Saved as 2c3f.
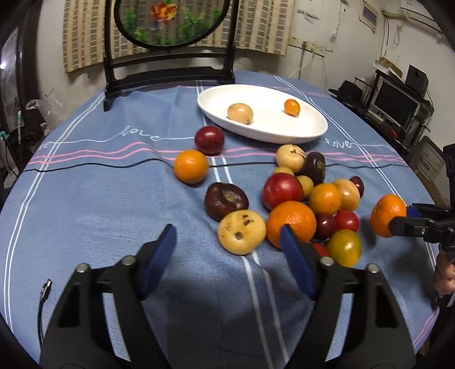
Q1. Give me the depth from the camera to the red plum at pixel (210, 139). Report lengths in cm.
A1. approximately 21.4 centimeters

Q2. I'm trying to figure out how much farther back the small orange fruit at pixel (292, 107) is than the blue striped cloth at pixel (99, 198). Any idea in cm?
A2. approximately 17.6 centimeters

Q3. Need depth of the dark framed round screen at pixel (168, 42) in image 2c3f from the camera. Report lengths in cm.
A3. approximately 33.0 centimeters

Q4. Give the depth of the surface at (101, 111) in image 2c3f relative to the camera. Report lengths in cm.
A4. approximately 31.6 centimeters

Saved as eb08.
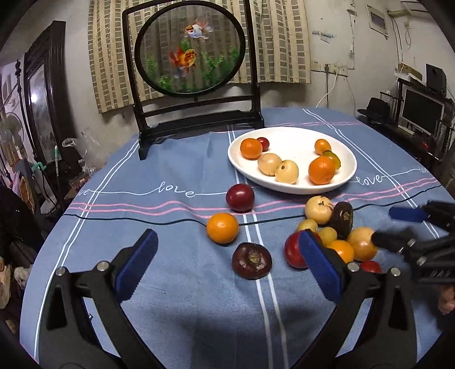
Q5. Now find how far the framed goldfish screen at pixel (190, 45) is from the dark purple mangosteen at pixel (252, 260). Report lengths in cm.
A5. approximately 49.3 centimeters

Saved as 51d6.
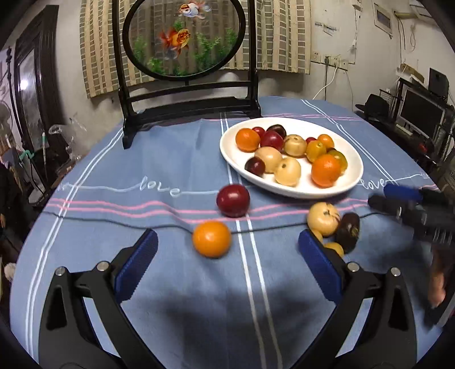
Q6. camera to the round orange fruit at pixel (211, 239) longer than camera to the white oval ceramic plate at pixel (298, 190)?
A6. no

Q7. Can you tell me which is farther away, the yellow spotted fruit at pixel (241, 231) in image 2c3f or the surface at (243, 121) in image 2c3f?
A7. the surface at (243, 121) in image 2c3f

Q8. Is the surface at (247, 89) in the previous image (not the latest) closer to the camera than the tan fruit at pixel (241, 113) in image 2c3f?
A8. no

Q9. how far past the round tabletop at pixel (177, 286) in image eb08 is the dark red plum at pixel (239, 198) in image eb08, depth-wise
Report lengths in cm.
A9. approximately 7.5 centimeters

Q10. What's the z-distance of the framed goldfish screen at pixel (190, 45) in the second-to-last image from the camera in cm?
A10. approximately 35.3 centimeters

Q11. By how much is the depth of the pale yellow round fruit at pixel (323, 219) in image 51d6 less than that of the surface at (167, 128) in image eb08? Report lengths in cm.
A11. 30.9 centimeters

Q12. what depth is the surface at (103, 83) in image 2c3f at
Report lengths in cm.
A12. approximately 80.8 centimeters

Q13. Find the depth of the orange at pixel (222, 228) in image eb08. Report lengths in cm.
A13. approximately 19.0 centimeters

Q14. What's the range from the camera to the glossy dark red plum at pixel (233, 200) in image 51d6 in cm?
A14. approximately 19.4 centimeters

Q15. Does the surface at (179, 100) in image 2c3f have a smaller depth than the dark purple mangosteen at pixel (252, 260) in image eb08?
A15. no

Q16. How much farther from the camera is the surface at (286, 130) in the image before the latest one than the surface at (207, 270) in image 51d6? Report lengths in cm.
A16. 25.7 centimeters

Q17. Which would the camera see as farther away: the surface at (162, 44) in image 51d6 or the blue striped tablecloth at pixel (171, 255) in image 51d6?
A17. the surface at (162, 44) in image 51d6

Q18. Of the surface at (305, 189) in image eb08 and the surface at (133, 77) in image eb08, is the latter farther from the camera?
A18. yes

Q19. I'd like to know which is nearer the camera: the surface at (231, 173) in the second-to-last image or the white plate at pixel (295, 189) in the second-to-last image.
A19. the white plate at pixel (295, 189) in the second-to-last image

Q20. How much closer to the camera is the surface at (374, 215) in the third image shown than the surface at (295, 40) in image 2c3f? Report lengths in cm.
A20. 66.9 centimeters

